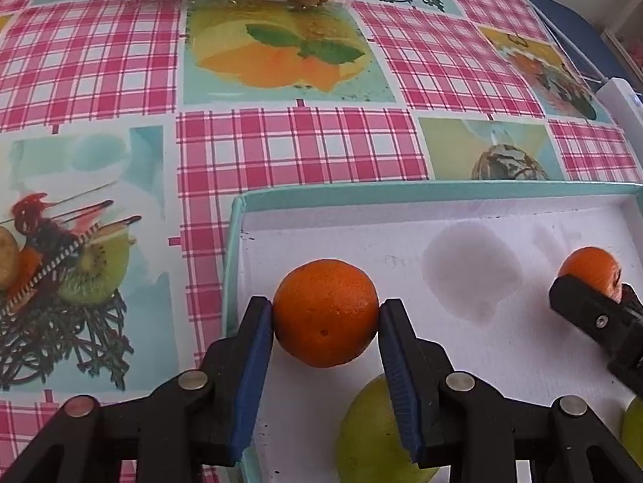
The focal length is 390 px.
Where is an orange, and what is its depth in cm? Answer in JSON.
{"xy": [326, 303], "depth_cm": 11.2}
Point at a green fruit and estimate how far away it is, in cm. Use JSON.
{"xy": [378, 473], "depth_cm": 9.5}
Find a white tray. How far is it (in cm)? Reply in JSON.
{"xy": [472, 256], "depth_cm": 17.8}
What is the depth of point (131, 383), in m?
0.118
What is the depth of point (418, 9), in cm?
28.5
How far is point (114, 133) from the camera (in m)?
0.158
